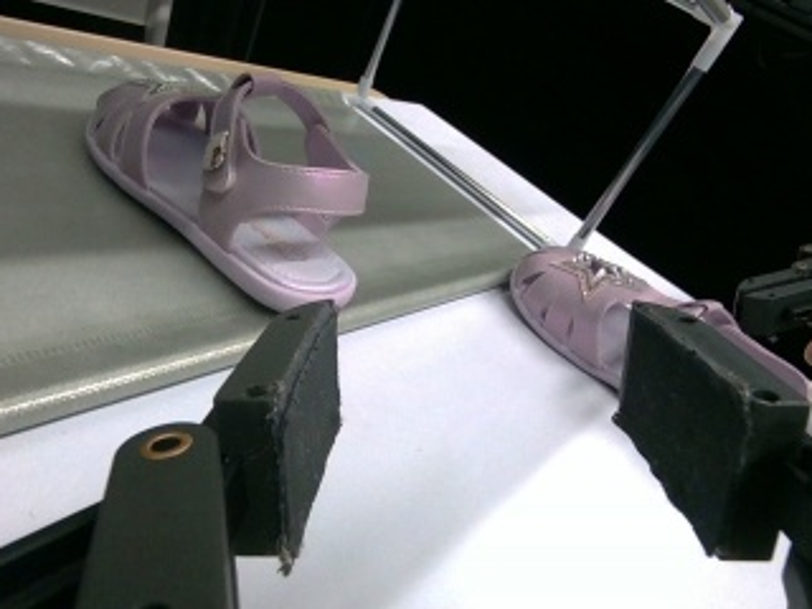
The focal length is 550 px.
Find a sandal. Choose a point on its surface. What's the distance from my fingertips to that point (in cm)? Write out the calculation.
Where the fingertips would meet: at (483, 336), depth: about 11.2 cm
Sandal: at (257, 209), depth: about 20.9 cm
Forward = object depth - fingertip depth = 20.9 - 11.2 = 9.7 cm
Right of the fingertips: about -7.7 cm
Down from the fingertips: about -4.2 cm
Distance = sqrt(forward^2 + right^2 + down^2) = sqrt(9.7^2 + (-7.7)^2 + (-4.2)^2) = 13.1 cm
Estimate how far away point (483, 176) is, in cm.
52.1
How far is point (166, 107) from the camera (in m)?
0.25
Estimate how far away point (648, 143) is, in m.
0.38
